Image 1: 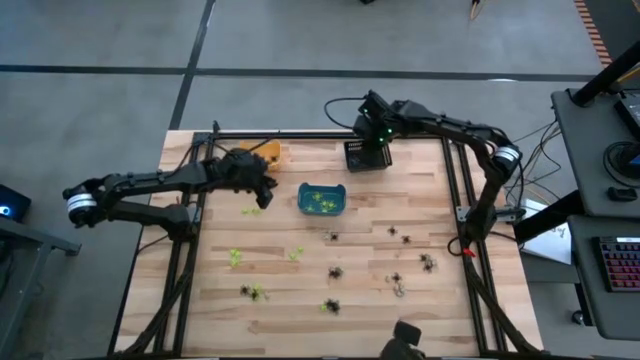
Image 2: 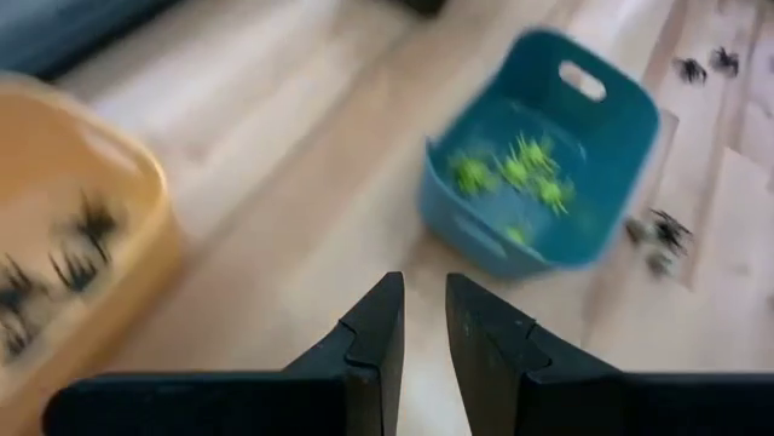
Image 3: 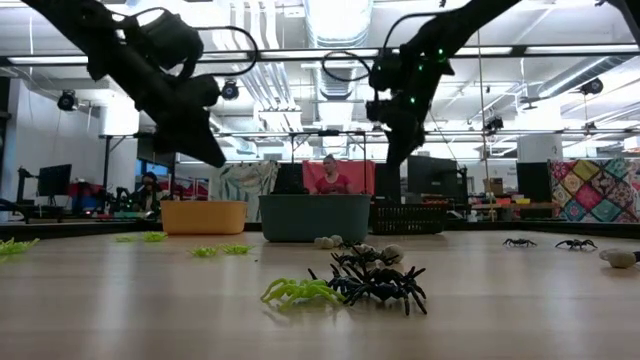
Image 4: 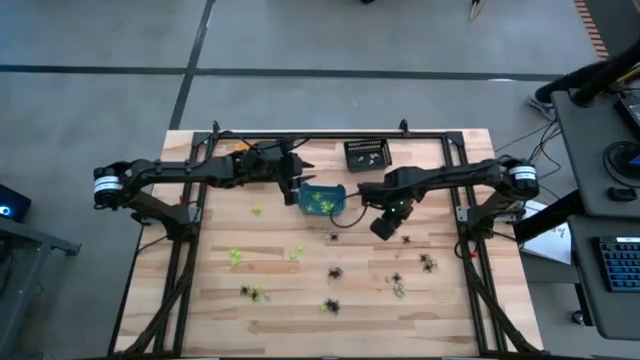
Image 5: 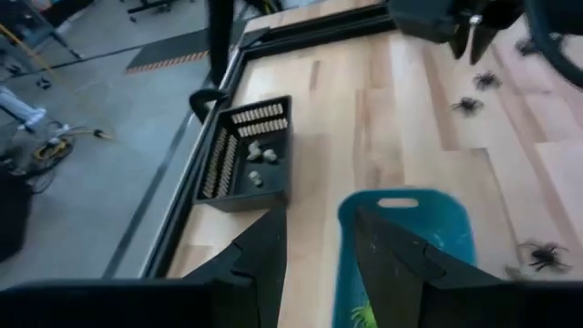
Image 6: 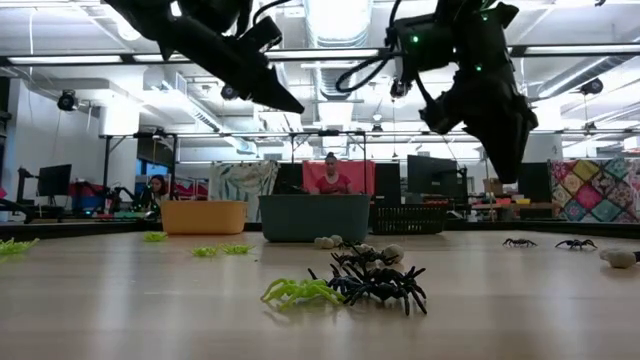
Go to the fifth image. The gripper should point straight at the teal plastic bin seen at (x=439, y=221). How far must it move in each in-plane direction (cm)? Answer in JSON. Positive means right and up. {"right_cm": 11.9, "up_cm": -8.0}
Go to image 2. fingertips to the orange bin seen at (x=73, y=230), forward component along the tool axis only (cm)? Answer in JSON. {"estimate_cm": 8.5}
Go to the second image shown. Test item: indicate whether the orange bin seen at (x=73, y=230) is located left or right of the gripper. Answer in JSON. {"estimate": "left"}
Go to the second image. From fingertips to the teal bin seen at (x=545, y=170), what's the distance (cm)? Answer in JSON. {"estimate_cm": 19.6}
